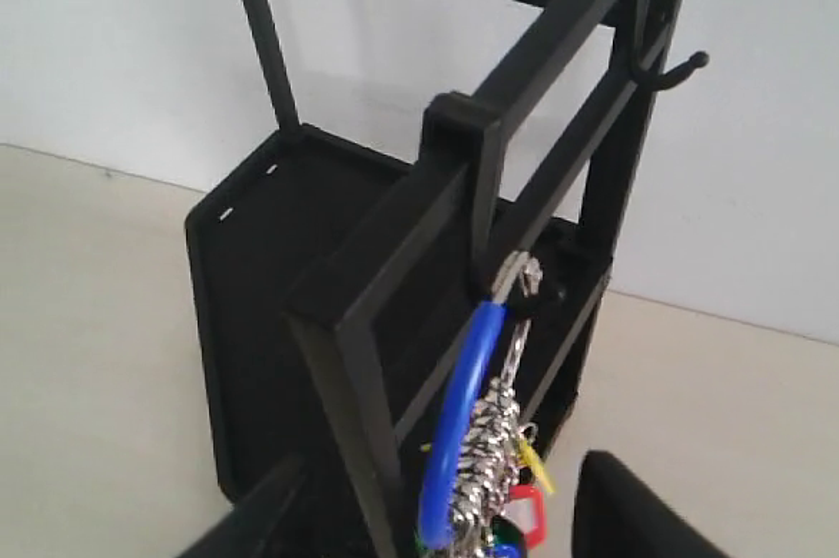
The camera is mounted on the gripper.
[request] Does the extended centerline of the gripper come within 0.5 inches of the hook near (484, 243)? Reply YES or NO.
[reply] NO
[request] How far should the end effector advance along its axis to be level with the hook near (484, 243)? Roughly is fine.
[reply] approx. 0.07 metres
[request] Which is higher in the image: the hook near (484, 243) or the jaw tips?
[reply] the hook near (484, 243)
